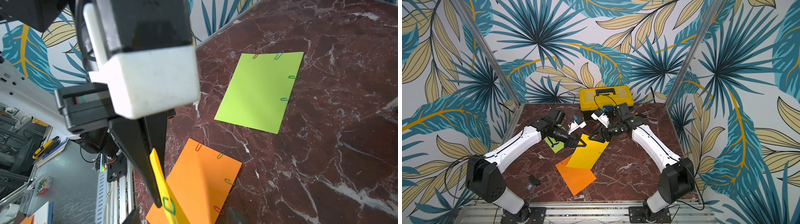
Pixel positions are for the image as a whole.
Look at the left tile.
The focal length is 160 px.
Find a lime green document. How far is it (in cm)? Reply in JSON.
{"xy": [259, 91], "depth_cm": 39.0}
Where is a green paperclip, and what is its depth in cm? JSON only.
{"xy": [169, 205], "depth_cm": 11.5}
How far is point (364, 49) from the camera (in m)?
0.32
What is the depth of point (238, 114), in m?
0.39
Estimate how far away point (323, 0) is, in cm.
42.6
